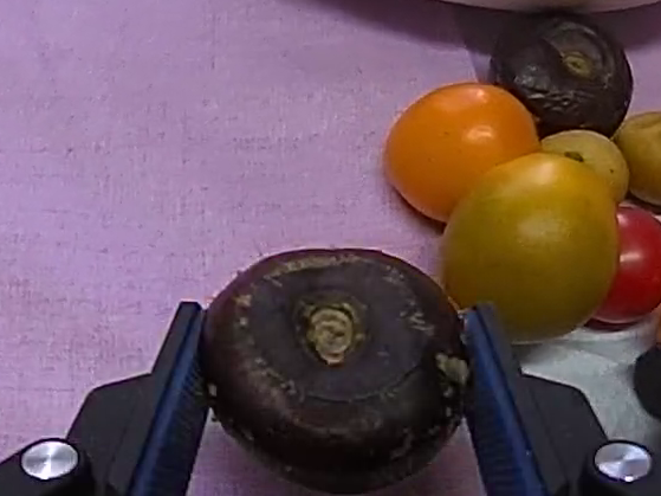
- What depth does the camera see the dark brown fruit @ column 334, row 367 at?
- 10.2 cm
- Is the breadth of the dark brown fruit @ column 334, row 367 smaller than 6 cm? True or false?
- true
